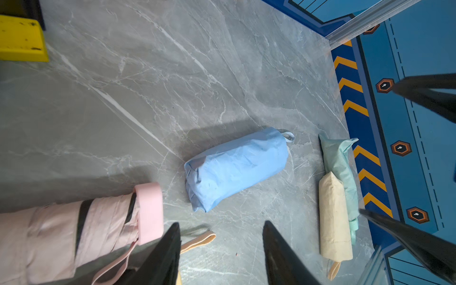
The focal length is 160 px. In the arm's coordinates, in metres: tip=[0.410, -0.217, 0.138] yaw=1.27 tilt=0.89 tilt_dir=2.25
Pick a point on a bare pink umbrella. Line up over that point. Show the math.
Bare pink umbrella: at (98, 222)
Going straight down, the gripper lands at: (165, 205)
Error right in the picture ≈ -0.062 m
Error up in the picture ≈ -0.002 m
Picture right, in the arm's axes = (cos(yaw), sin(yaw)) = (cos(1.27), sin(1.27)) = (0.296, 0.955)
Picture up, in the arm's axes = (-sin(yaw), cos(yaw)) = (-0.955, 0.296)
Move = error right × picture right + error up × picture up = -0.062 × (0.296, 0.955) + (-0.002) × (-0.955, 0.296) = (-0.016, -0.060) m
New position = tip + move = (0.410, -0.217) + (-0.016, -0.060) = (0.394, -0.277) m
Length of the move = √((-0.016)² + (-0.060)²) = 0.062 m
Lined up before the move (within 0.02 m)? 0.062 ≥ 0.02, so no
